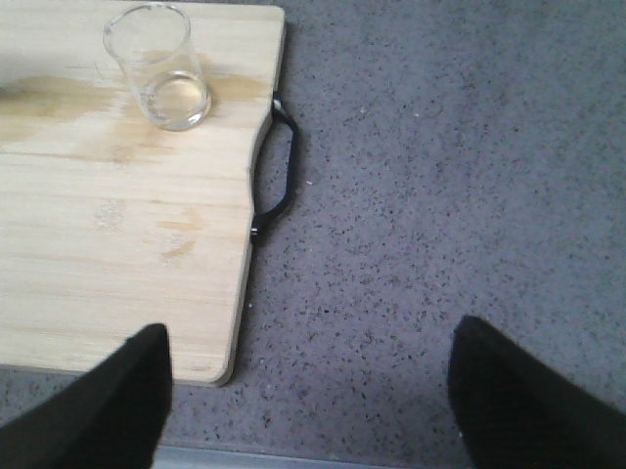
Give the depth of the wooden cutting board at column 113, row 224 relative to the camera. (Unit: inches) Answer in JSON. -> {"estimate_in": 11.0}
